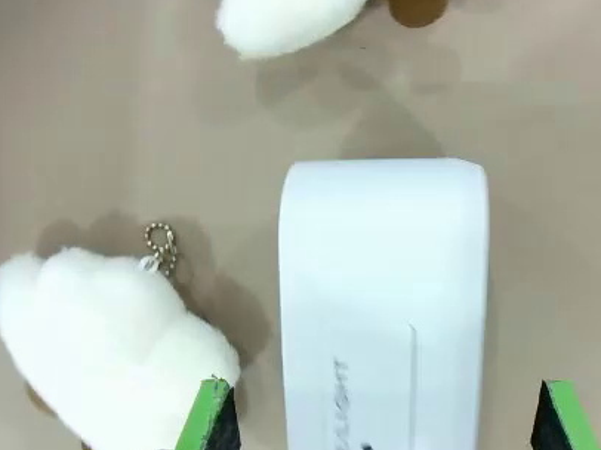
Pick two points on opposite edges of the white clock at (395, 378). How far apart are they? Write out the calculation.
Actual span: about 4.7 cm
Edge pixels: (283, 378), (480, 378)
Apparent span = 480 - 283 = 197 px
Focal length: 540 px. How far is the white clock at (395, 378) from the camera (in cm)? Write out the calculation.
Depth = focal length * actual span / apparent span = 540 * 4.7 / 197 = 12.9 cm
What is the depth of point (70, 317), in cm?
16.3
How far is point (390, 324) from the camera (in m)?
0.12
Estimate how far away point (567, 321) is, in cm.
19.1
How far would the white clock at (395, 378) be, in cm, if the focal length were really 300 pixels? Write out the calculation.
Depth = focal length * actual span / apparent span = 300 * 4.7 / 197 = 7.2 cm
